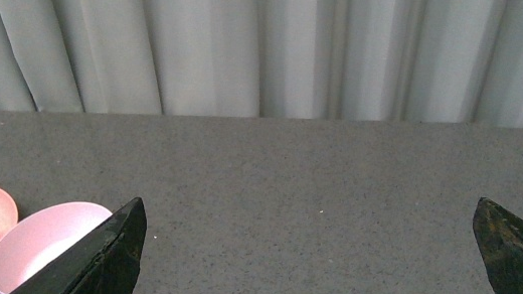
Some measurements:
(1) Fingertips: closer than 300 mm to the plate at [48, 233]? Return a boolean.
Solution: False
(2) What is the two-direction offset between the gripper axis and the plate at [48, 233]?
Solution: 252 mm left and 260 mm down
